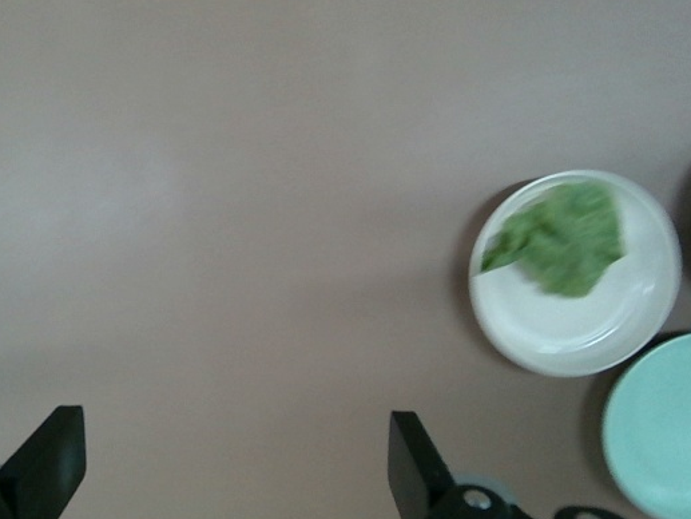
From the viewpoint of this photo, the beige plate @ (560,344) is 20.3 inches away.
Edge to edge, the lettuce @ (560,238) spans 4.4 inches.
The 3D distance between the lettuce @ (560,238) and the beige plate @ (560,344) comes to 4.2 inches.
